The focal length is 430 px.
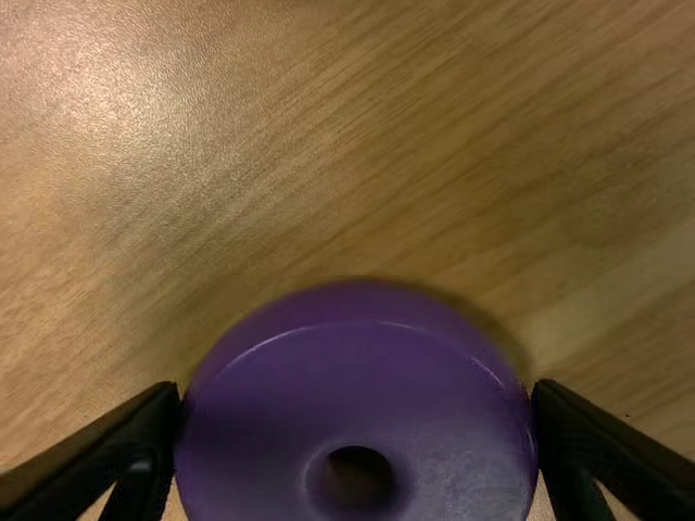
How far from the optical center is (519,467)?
0.083 m

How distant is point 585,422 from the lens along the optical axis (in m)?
0.067

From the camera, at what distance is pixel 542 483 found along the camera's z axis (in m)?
0.108

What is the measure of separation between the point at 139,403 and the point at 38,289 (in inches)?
1.75

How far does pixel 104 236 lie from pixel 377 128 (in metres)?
0.063

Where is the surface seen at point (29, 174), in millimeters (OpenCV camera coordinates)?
(-68, -18, 89)

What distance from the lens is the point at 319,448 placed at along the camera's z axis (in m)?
0.082

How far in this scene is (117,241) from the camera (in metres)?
0.092

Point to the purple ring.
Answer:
(434, 411)

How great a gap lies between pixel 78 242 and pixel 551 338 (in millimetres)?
108

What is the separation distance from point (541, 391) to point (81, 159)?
0.336 feet

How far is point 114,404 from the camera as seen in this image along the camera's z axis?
103mm

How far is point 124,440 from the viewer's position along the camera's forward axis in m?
0.067

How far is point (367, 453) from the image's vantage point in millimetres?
93

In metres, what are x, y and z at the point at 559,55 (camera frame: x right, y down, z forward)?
(0.041, -0.040, 0.083)
